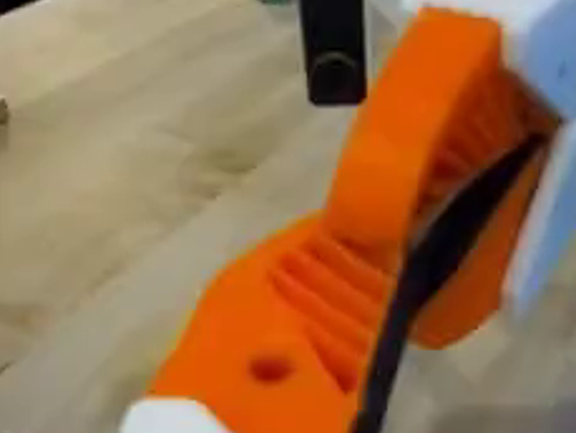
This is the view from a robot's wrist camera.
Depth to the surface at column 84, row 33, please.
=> Around 77.7 cm
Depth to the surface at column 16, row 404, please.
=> Around 41.1 cm
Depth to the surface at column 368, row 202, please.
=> Around 19.1 cm
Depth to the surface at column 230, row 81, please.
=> Around 70.7 cm
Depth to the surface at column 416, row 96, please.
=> Around 19.4 cm
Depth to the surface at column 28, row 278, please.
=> Around 49.1 cm
